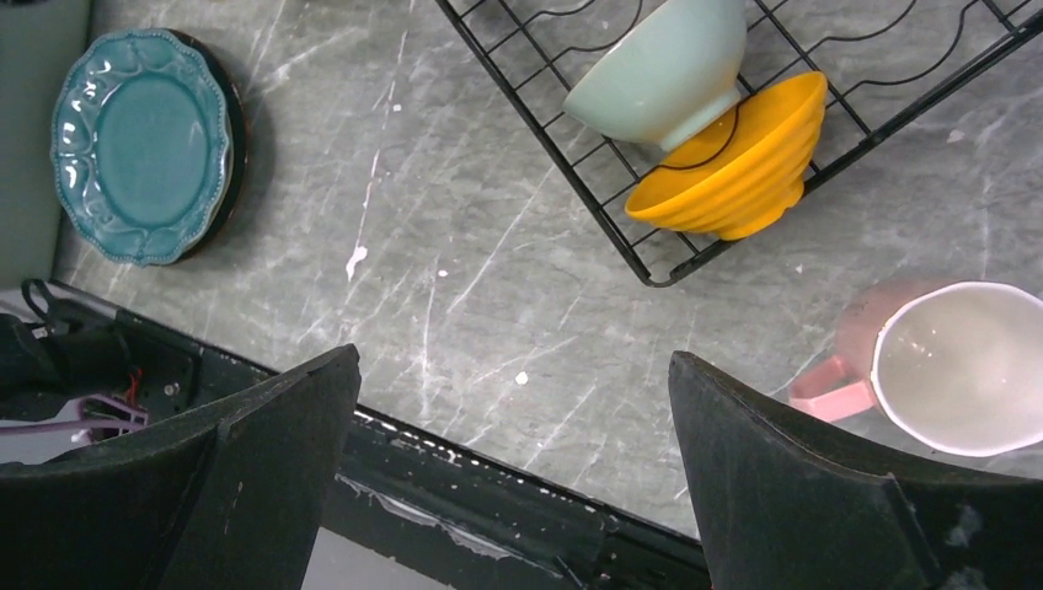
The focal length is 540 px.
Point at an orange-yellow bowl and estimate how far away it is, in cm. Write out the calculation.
Position in the image: (726, 197)
Edges: (665, 227), (823, 115)
Size in the image = √((823 - 665)² + (227 - 115)²) = 194 px
Actual size ≈ 9.5 cm
Distance from the camera = focal length × actual size / size in the image = 540 × 9.5 / 194 = 26.4 cm
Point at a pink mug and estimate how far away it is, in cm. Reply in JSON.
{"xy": [936, 361], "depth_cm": 33.3}
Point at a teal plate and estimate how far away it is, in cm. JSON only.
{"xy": [139, 134], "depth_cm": 48.2}
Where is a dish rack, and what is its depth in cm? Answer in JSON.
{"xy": [538, 42], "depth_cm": 40.5}
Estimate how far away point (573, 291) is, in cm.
41.0
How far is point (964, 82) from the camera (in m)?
0.304
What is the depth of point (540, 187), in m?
0.412
